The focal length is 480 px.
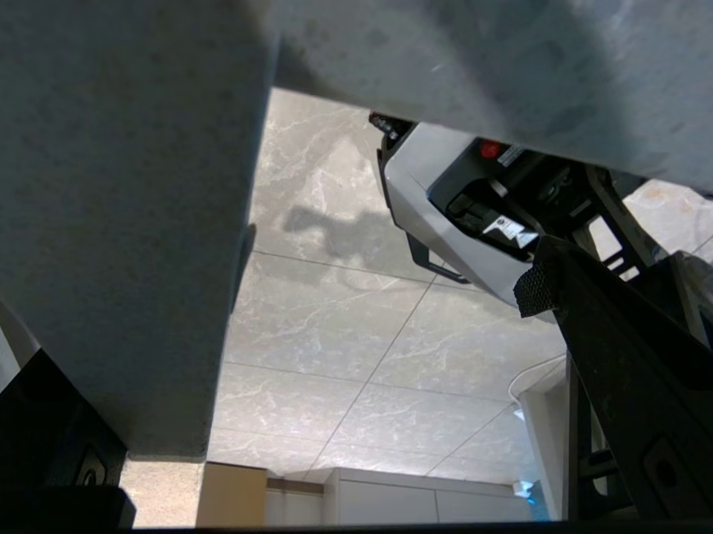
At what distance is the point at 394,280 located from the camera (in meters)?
1.300

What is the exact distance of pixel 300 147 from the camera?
3.220 ft

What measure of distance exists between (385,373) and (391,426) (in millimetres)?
420

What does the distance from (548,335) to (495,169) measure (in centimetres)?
91.2

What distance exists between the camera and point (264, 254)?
1213mm

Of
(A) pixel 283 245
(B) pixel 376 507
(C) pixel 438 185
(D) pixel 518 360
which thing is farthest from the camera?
(B) pixel 376 507

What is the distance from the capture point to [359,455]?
2201mm

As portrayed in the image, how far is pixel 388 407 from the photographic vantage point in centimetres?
186.1

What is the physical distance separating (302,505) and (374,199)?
192.1cm

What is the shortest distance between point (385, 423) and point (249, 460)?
0.765 meters

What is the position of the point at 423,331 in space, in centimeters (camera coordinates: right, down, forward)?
(20.1, 19.4, 148.7)

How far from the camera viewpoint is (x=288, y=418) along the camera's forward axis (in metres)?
1.926

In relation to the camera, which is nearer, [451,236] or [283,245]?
[451,236]

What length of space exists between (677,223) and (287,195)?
92.8 centimetres

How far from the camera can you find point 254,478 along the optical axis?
2.310 metres

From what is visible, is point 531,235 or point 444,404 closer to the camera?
point 531,235

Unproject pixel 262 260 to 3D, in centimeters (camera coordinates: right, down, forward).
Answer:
(-24.2, -1.7, 122.7)

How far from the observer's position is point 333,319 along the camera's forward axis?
1.425 metres

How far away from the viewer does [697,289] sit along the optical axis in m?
0.593

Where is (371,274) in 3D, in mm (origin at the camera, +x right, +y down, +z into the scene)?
(38, 18, 1277)

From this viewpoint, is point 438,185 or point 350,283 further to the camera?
point 350,283

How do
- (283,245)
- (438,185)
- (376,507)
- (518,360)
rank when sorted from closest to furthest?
(438,185)
(283,245)
(518,360)
(376,507)

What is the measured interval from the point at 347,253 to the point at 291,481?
5.614 feet
